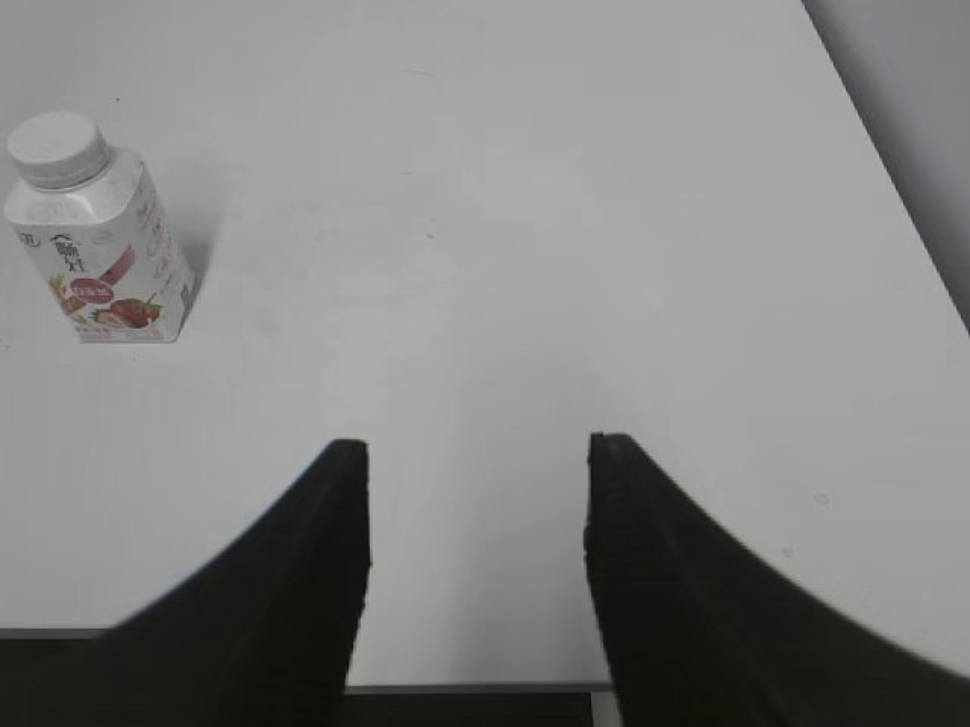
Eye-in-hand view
Roughly how long would you say the bottle at column 99, row 244 is (centimeters)? Answer in JSON.
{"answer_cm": 12.6}
Tell me how far into the scene the bottle at column 99, row 244 sits, measured from the camera. In centimeters, please. Answer in JSON.
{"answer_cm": 35.5}
